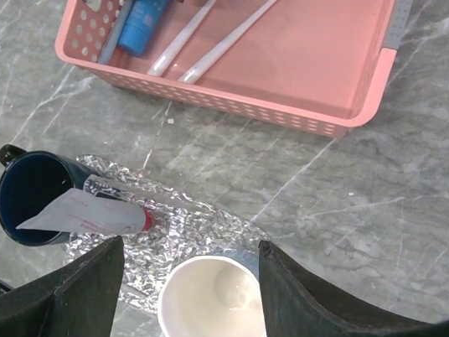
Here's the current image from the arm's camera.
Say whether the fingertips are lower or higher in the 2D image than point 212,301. higher
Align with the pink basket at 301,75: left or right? right
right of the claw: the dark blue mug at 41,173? no
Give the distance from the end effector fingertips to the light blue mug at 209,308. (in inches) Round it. about 8 in
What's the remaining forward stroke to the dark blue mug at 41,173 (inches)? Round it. about 7 in
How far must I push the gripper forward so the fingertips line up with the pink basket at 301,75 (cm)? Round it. about 25 cm
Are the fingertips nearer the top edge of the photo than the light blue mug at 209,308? yes
